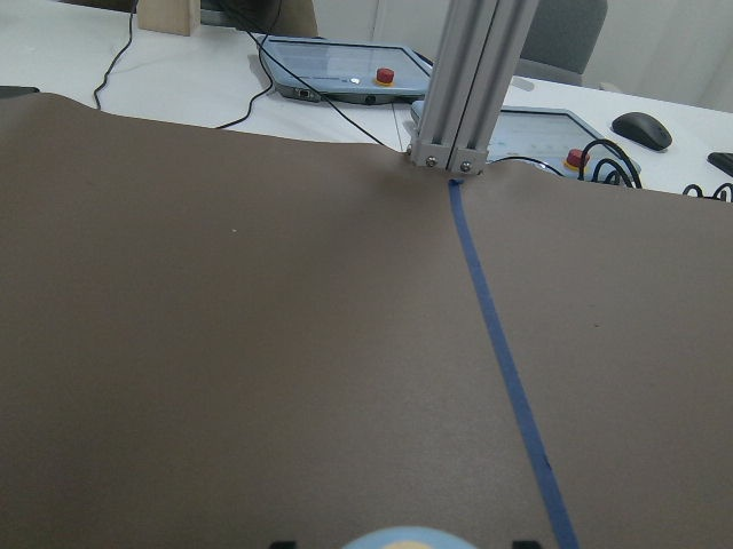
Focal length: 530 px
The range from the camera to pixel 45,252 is 0.315 m.
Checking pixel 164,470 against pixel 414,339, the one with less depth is pixel 164,470.
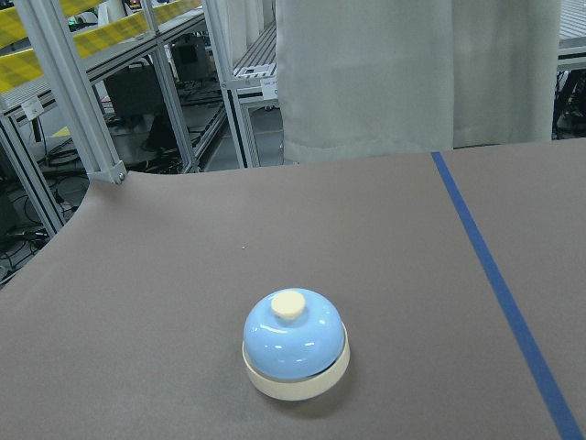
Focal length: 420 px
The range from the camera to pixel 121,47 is 1.768 m.
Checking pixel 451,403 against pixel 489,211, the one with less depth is pixel 451,403.
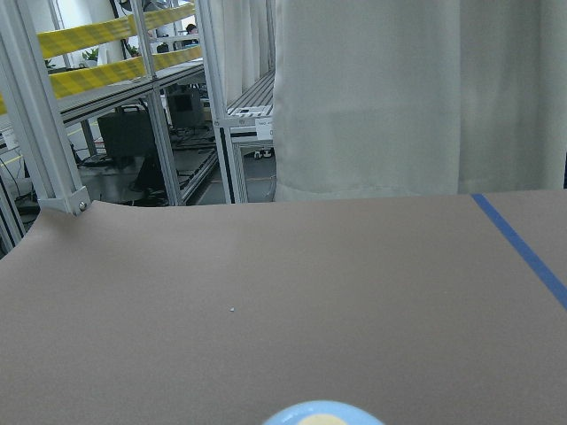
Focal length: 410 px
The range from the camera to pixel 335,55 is 0.870 m.
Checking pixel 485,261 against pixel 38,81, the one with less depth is pixel 485,261.
